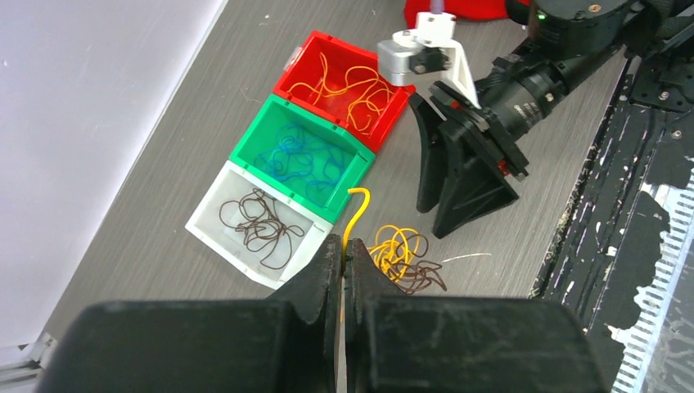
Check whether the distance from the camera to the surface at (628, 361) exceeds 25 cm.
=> Yes
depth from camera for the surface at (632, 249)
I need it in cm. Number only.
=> 44.2
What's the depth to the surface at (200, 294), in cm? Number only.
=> 57.9
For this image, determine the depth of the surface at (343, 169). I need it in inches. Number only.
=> 22.0
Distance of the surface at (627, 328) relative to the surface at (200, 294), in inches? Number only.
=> 23.6
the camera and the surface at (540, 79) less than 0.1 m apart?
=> No
